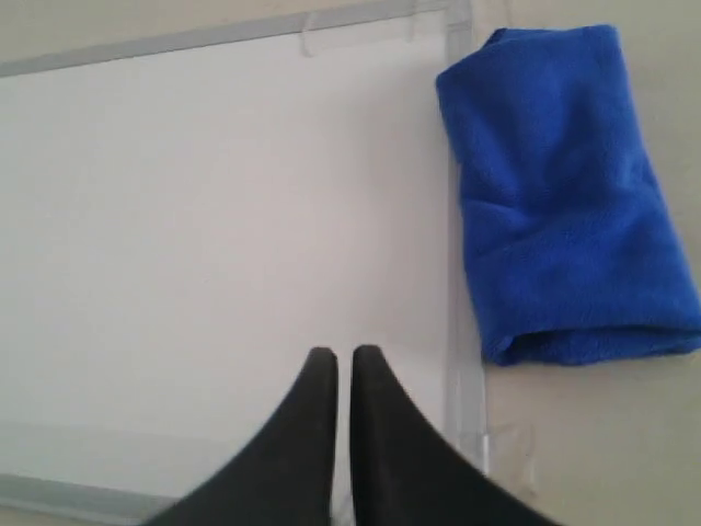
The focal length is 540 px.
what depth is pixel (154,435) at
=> 26.7 cm
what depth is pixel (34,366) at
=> 30.7 cm
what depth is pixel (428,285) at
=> 25.6 cm
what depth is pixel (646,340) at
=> 19.7 cm
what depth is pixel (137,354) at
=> 29.0 cm
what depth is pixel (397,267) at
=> 26.5 cm
